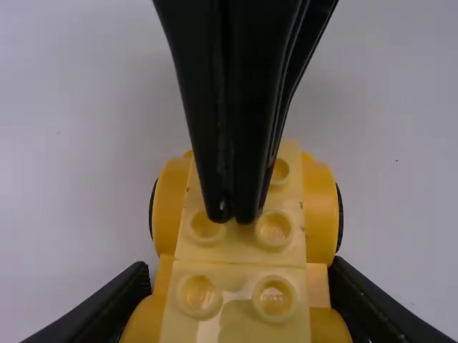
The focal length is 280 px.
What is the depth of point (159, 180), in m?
0.086
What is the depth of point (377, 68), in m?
0.159
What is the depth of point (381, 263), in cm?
9.8
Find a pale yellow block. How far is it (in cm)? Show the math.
Position in the image: (210, 306)
Opposite edges: (167, 301), (307, 301)
Size in pixels = 307 - 167 = 140 px
Actual size ~ 3.1 cm
Distance from the camera = focal length * actual size / size in pixels = 280 * 3.1 / 140 = 6.2 cm
